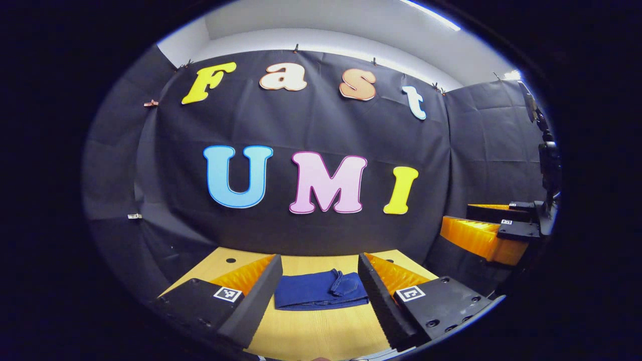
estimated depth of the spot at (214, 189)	64.1 cm
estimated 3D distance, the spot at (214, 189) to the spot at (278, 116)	48.7 cm
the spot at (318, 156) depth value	70.1 cm
